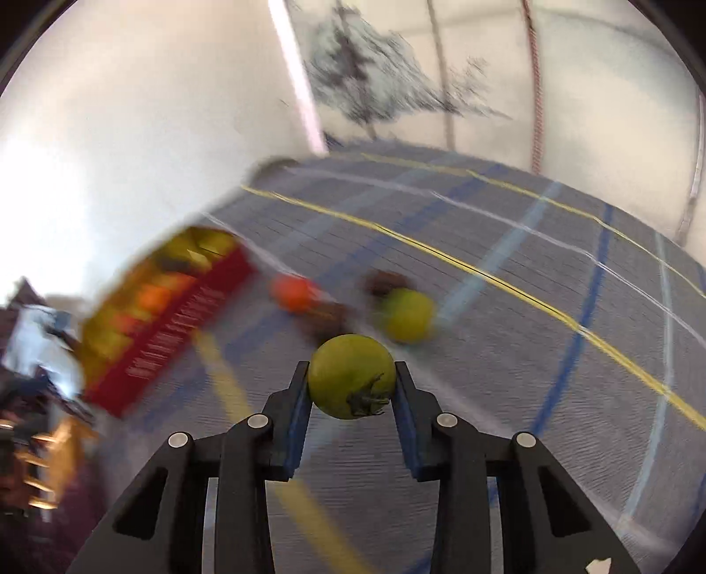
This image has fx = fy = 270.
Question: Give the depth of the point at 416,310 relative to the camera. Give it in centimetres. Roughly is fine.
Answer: 17cm

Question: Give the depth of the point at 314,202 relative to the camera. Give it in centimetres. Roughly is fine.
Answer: 40cm

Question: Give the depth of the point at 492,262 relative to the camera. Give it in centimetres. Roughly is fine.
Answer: 23cm

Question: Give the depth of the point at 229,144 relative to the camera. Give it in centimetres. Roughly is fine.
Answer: 137cm

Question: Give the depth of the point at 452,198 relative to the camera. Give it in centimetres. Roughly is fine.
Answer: 33cm

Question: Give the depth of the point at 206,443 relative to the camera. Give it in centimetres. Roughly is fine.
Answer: 7cm

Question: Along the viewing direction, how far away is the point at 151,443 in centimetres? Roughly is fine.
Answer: 16cm

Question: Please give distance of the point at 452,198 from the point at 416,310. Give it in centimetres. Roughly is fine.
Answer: 23cm

